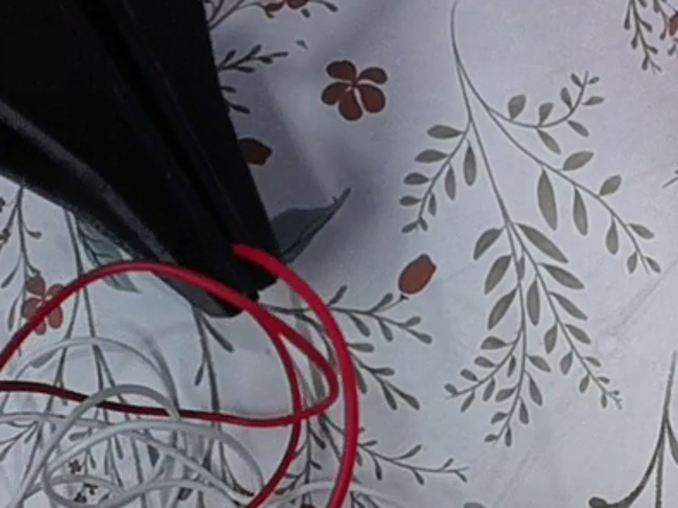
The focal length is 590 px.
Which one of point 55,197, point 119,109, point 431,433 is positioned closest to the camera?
point 119,109

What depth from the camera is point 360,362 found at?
0.410ft

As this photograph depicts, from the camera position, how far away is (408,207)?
13.1 centimetres

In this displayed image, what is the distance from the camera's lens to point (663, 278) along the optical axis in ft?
0.396

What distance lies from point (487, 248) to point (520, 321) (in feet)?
0.057

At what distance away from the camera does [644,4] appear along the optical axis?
0.445 feet

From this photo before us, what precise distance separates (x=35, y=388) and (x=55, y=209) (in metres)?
0.047

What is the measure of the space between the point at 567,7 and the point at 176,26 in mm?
107

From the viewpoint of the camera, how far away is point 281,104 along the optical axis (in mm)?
141

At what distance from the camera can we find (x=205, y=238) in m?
0.089

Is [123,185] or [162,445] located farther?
[162,445]

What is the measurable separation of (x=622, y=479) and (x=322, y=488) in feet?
0.219

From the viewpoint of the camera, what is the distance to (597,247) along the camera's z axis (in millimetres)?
124

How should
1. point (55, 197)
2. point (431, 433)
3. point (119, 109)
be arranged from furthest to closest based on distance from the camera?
point (431, 433), point (55, 197), point (119, 109)

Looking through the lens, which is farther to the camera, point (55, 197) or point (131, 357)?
point (131, 357)

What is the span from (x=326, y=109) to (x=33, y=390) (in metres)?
0.101

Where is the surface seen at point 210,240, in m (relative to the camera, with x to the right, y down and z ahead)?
(-0.020, -0.002, 0.090)

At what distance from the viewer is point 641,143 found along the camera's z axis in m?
0.128

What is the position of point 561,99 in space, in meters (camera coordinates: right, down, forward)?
(0.054, -0.038, 0.133)

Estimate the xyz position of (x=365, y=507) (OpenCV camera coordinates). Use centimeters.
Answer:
(0.6, 5.4, 11.8)

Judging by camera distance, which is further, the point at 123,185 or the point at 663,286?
the point at 663,286

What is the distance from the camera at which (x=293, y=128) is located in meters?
0.139

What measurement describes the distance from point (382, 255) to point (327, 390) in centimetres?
3.2
